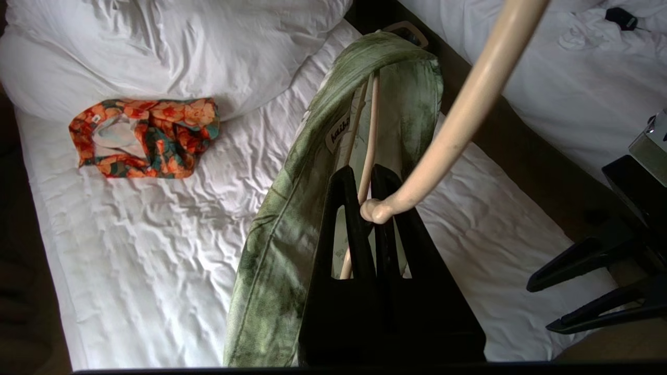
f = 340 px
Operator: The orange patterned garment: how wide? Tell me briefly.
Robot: About 227 mm across.
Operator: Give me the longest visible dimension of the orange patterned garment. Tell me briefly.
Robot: Somewhere around 447 mm.
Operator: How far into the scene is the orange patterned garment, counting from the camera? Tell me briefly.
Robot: Its depth is about 929 mm.
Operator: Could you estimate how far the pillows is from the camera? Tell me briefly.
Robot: The depth is 936 mm.
